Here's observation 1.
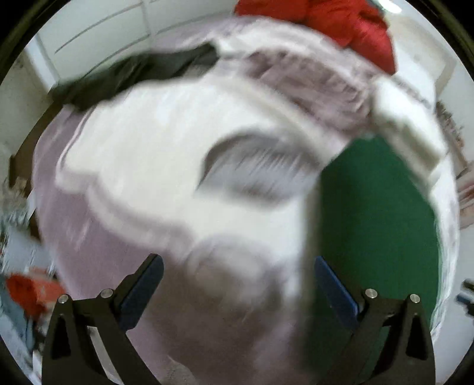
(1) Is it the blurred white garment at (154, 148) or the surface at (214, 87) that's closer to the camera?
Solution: blurred white garment at (154, 148)
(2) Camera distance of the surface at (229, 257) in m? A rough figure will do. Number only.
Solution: 0.22
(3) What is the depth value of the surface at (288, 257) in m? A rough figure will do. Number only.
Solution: 0.23
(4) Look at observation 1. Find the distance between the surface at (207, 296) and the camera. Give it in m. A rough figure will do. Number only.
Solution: 0.20
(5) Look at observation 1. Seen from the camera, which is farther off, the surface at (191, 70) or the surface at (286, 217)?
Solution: surface at (191, 70)
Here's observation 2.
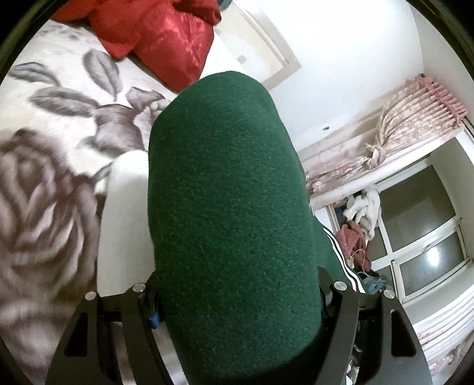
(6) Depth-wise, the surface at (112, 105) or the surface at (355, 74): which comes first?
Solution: surface at (112, 105)
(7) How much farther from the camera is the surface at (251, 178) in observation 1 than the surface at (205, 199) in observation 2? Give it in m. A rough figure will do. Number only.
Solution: 0.19
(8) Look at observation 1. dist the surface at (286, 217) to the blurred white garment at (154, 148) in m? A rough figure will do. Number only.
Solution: 0.23
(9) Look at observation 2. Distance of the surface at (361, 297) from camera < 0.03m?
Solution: no
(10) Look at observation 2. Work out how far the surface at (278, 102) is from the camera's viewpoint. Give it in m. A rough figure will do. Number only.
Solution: 1.25
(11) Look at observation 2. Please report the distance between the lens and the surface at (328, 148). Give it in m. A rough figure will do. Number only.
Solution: 1.31
